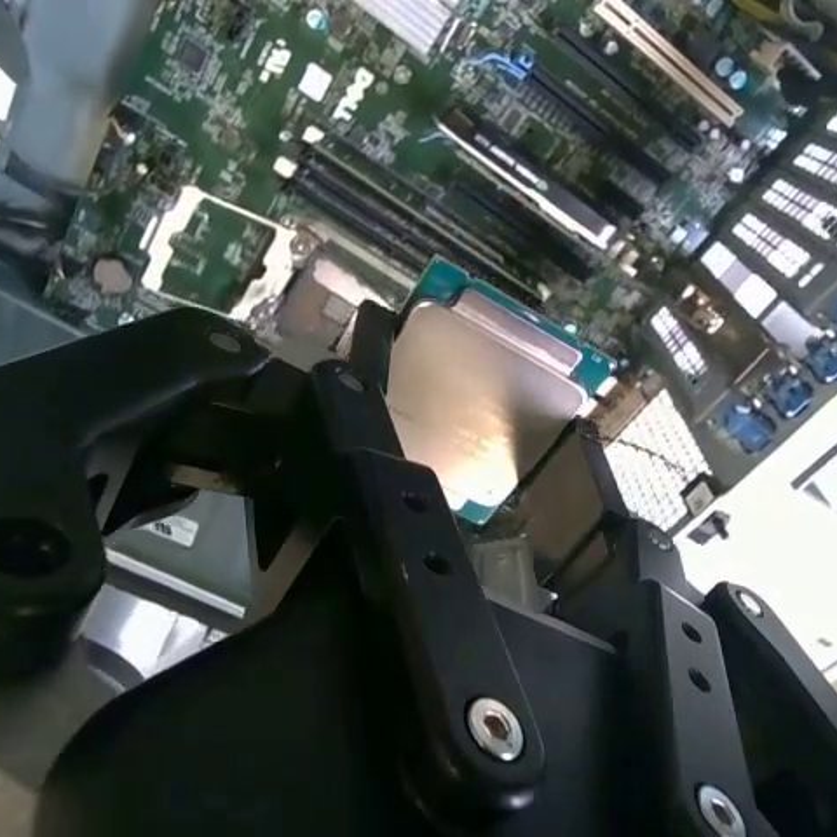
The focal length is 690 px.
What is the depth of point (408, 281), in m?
0.379
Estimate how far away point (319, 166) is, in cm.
34.6
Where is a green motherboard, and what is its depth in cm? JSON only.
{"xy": [250, 88], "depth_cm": 33.0}
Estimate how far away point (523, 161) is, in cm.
28.3
